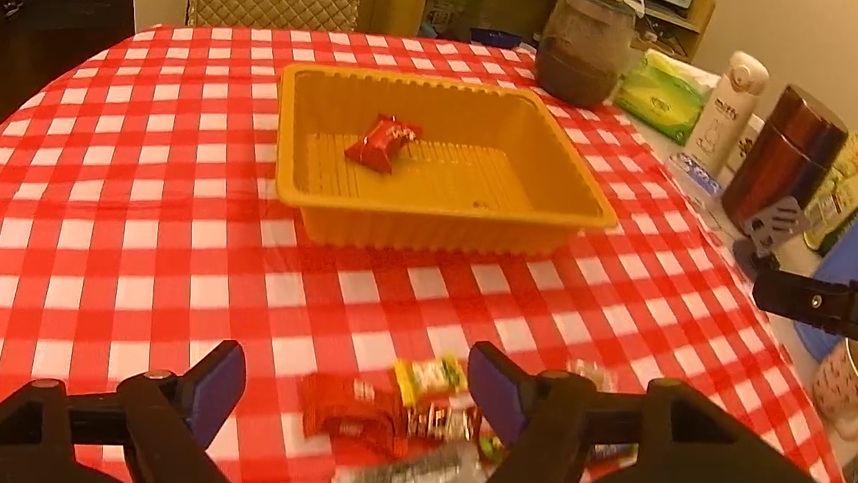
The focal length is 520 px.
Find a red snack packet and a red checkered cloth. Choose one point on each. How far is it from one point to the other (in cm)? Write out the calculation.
Red snack packet: pixel (389, 135), depth ≈ 47.4 cm
Red checkered cloth: pixel (116, 232), depth ≈ 37.5 cm
Gap across the image ≈ 23.6 cm
Depth gap = 47.4 - 37.5 = 9.9 cm
Total distance = √(gap across the image² + depth gap²) = √(23.6² + 9.9²) = 25.6 cm
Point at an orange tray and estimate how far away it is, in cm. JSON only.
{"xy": [492, 175], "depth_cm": 51.1}
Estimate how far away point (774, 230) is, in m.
0.45
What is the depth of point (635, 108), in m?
0.70
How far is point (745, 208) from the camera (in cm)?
53.1
